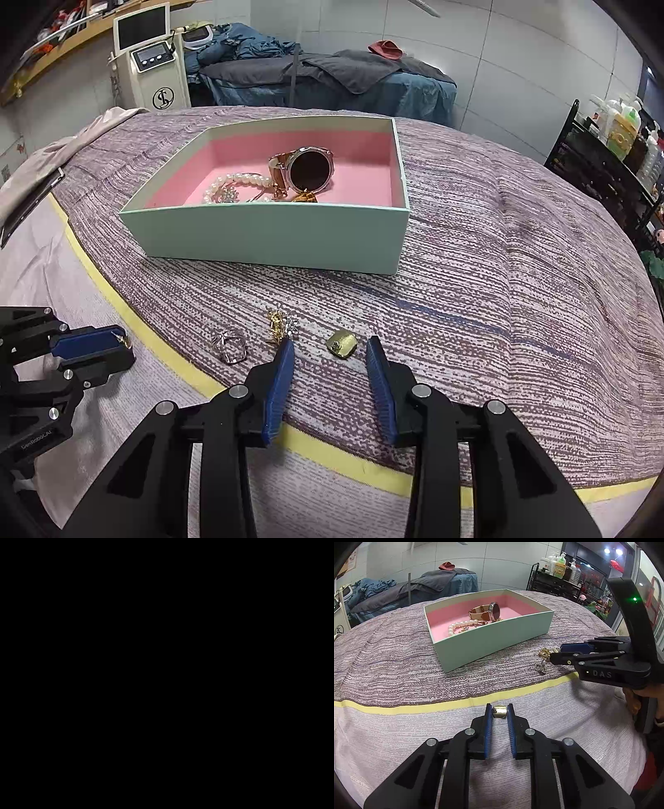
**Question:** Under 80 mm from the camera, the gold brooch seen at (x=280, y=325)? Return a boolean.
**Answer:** False

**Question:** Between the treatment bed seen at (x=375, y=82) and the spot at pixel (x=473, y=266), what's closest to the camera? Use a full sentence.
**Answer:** Between the treatment bed seen at (x=375, y=82) and the spot at pixel (x=473, y=266), the one closer to the camera is the spot at pixel (x=473, y=266).

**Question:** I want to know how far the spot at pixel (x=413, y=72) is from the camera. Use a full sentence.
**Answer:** The camera is separated from the spot at pixel (x=413, y=72) by 628 mm.

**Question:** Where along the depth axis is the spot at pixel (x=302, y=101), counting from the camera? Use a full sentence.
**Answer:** Along the camera's viewing axis, the spot at pixel (x=302, y=101) is 713 mm out.

